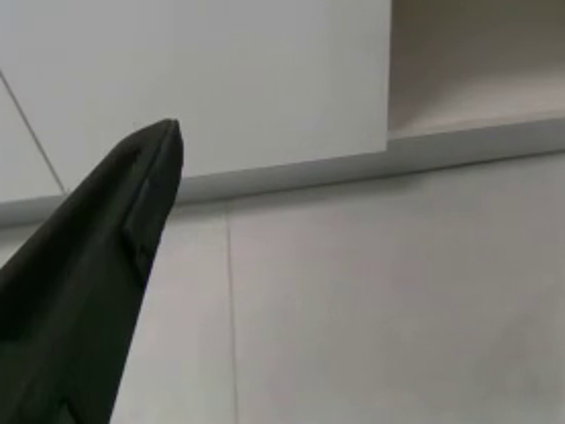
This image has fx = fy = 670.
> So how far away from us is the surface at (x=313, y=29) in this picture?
69.2cm
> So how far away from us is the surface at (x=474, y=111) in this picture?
83.7cm
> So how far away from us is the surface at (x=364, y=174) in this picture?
93.2cm
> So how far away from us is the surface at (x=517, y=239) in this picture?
85.3cm
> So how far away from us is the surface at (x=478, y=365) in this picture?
75.7cm
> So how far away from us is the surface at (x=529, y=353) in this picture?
75.8cm
